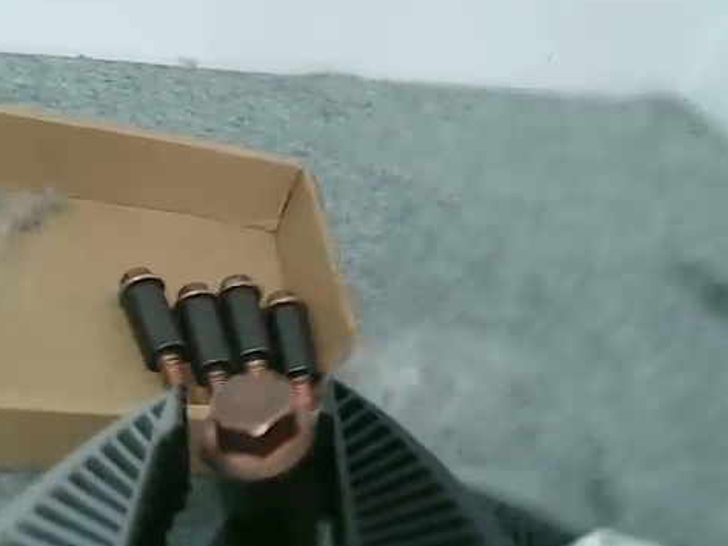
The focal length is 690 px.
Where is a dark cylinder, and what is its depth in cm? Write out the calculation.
Position in the image: (197, 314)
Edges: (185, 339), (223, 329)
Span in the image = sqrt((223 - 185)^2 + (339 - 329)^2) = 39 px
Real span: about 1.7 cm
Depth = focal length * real span / span in the image = 690 * 1.7 / 39 = 30.1 cm
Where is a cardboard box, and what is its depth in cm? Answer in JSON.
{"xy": [16, 363], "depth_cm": 28.9}
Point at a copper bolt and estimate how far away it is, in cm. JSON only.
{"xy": [256, 437], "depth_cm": 11.1}
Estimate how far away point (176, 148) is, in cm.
34.5
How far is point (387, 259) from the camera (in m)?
0.406
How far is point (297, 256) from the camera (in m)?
0.359
